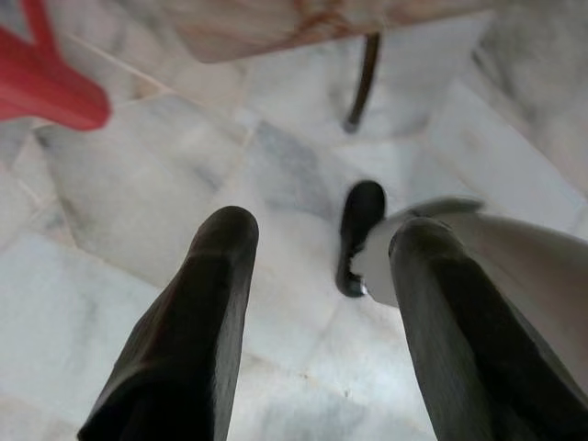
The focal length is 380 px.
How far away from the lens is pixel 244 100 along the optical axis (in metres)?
0.615

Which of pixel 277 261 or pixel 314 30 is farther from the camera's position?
pixel 277 261

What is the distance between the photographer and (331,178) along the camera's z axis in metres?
0.623

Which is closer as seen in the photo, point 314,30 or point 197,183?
point 314,30

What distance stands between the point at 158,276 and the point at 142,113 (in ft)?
0.897

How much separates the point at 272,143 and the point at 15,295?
1.682 ft

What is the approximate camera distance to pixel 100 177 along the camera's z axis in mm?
623

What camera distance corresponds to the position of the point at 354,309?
63.4cm

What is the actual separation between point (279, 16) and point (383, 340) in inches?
20.71

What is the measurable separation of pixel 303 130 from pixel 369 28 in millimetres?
281

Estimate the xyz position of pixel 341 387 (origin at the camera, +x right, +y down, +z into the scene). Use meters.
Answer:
(0.075, 0.291, 0.642)

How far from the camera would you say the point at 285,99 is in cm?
61.5

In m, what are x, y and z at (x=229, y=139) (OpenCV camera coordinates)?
(-0.114, -0.132, 0.619)

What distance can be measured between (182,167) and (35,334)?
0.388 metres

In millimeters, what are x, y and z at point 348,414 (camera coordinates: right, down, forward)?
(88, 341, 645)

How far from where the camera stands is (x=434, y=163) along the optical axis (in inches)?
24.54

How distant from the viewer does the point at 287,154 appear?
2.035ft

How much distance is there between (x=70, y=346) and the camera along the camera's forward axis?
2.101 feet

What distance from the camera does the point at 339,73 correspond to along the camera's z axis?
0.611 meters

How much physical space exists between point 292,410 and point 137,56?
653 mm

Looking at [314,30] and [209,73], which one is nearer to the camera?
[314,30]
